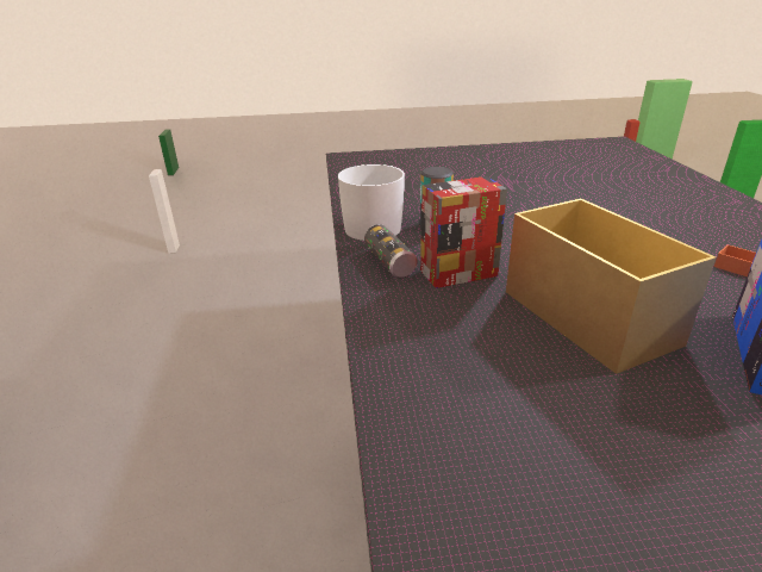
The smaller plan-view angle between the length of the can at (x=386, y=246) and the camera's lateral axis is 68°.
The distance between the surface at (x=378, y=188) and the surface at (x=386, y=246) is 136 mm.
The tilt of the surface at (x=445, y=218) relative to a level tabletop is 90°.
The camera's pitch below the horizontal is 30°.
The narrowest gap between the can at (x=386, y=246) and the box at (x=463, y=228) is 11 mm.
